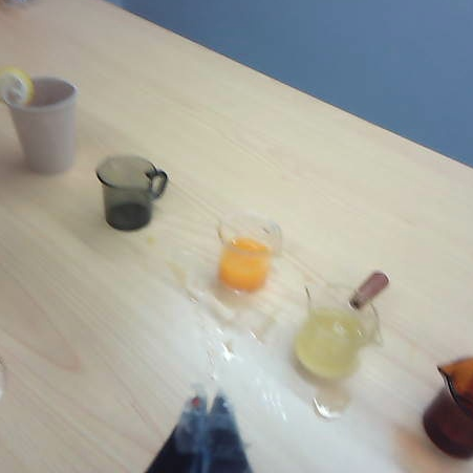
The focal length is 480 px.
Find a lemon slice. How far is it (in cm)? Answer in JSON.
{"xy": [12, 87], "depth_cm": 52.0}
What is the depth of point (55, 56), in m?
0.79
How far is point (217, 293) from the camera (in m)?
0.46
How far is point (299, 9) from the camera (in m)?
1.37
